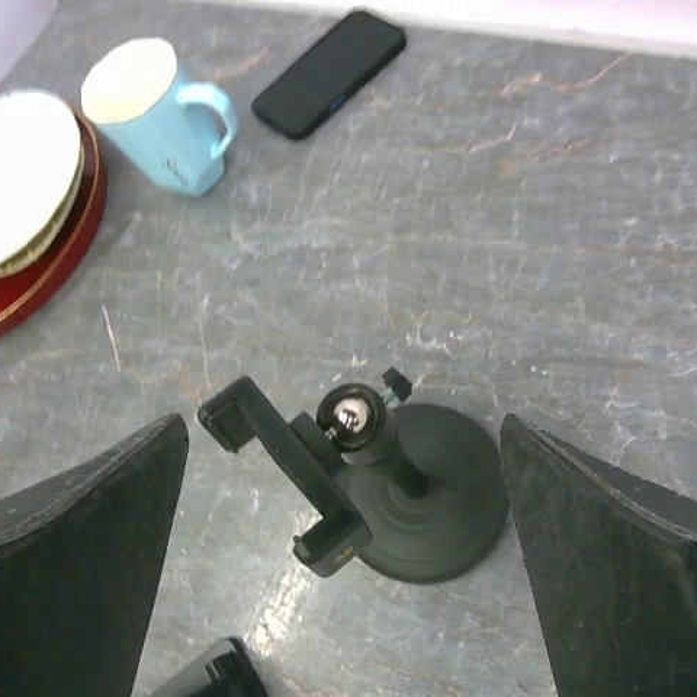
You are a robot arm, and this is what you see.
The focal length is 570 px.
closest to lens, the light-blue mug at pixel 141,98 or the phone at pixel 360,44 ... the light-blue mug
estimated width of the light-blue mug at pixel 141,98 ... 0.078 m
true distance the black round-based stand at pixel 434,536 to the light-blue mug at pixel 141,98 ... 0.376 m
